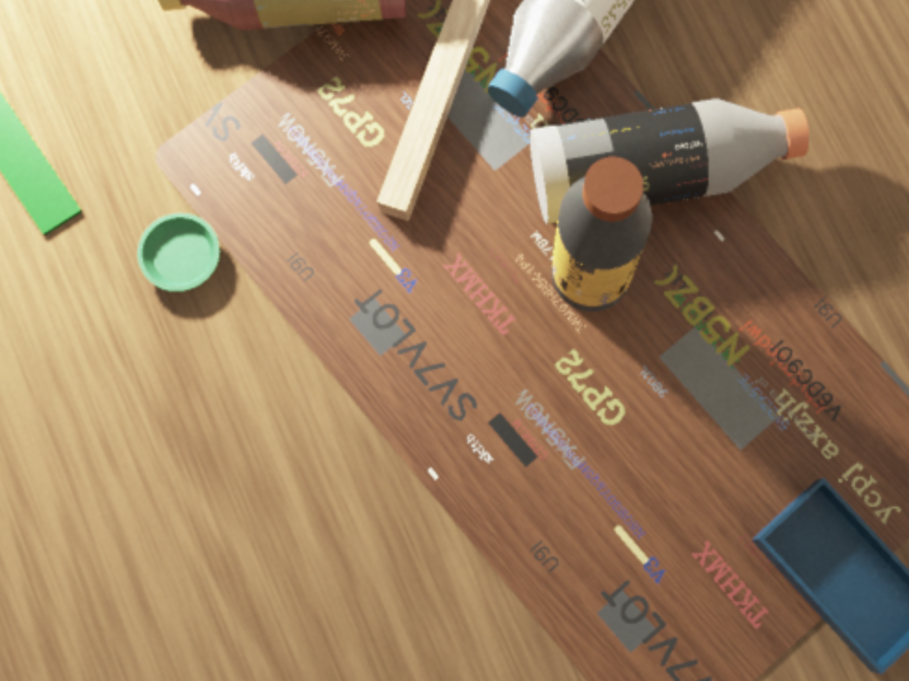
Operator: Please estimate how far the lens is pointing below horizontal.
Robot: About 77°.
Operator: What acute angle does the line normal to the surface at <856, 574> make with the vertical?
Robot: About 0°.
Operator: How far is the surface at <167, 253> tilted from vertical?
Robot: About 90°.
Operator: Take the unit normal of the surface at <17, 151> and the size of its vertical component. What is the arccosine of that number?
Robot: About 0°.
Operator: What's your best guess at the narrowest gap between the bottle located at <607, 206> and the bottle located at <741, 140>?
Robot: About 0.004 metres.
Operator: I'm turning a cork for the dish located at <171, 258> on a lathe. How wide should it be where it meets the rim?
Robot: About 0.045 metres.
